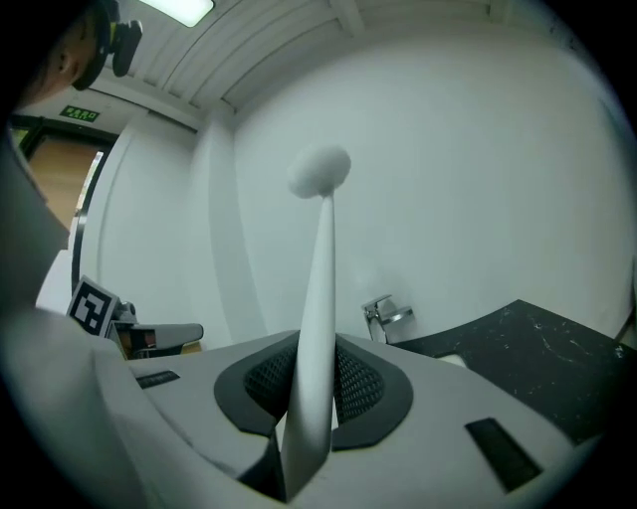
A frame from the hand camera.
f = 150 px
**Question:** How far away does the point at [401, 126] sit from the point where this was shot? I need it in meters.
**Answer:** approx. 0.484 m

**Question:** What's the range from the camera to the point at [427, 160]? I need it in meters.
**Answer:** approx. 0.449 m

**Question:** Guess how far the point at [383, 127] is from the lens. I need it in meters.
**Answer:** approx. 0.519 m

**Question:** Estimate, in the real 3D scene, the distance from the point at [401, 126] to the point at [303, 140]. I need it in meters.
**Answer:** approx. 0.496 m

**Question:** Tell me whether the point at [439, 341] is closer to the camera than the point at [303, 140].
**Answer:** yes

